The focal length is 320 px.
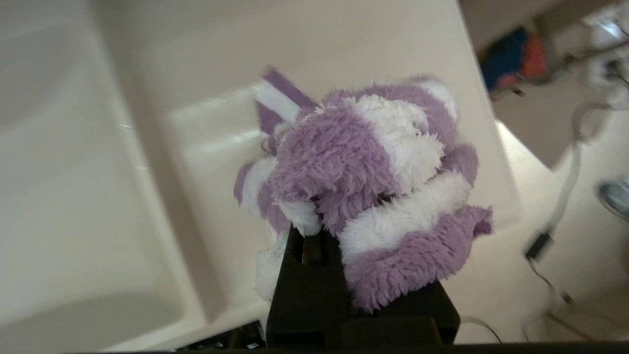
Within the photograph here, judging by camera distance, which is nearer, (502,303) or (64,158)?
(64,158)

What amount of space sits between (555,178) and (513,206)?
1.11m

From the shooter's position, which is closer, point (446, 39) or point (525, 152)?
point (446, 39)

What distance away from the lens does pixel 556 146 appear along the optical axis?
122.6cm

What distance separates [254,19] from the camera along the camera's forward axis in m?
0.36

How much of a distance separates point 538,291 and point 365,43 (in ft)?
4.48

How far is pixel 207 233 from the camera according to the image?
0.37 metres

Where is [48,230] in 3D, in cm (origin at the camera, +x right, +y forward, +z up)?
(-32.1, 37.6, -6.3)

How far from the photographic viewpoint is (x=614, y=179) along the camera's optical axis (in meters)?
1.24

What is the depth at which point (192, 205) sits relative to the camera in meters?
0.36

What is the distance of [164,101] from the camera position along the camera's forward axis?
36.3 centimetres

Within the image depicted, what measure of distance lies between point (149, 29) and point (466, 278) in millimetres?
1301

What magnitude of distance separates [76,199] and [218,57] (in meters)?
0.24

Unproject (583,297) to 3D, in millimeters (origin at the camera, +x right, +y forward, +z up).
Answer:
(1071, 1256, -478)

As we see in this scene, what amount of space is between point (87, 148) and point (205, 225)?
169 mm

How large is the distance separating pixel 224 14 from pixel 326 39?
120 mm

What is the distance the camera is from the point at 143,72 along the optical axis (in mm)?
361

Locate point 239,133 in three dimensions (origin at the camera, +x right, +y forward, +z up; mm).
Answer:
(-89, 364, 51)

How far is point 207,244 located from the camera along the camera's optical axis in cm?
36.5

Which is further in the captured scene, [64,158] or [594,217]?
[594,217]

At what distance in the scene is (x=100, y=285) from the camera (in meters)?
0.38
